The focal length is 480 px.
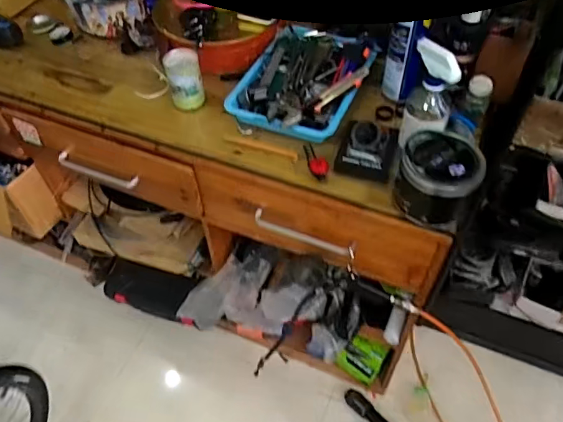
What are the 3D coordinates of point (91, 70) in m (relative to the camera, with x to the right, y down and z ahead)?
(-0.445, -0.329, 1.124)

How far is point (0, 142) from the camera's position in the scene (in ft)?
3.885

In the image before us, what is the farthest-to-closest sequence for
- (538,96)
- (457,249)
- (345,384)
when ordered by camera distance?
(345,384)
(457,249)
(538,96)

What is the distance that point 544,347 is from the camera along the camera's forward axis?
4.274ft

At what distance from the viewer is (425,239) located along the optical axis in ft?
2.614

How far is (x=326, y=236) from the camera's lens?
2.950ft

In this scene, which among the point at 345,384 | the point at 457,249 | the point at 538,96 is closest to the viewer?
the point at 538,96

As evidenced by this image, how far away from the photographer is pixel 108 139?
994 mm

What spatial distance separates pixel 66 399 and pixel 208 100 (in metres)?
1.016

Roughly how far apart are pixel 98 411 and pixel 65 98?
2.954ft

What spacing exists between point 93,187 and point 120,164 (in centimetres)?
35.0

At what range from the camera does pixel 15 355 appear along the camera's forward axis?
1577 millimetres

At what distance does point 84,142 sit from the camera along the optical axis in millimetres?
1062

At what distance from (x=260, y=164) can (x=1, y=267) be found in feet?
4.194

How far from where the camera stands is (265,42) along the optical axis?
3.367 feet

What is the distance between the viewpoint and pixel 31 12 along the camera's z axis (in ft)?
4.345

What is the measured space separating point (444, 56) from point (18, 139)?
3.210 feet

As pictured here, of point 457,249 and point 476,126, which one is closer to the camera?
point 476,126

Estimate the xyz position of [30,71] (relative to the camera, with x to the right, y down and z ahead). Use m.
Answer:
(-0.590, -0.327, 1.124)

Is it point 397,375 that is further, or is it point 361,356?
point 397,375

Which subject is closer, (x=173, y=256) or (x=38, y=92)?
(x=38, y=92)

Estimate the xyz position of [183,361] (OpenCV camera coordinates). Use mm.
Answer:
(-300, 462, 1467)

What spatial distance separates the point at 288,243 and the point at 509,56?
55.6 centimetres
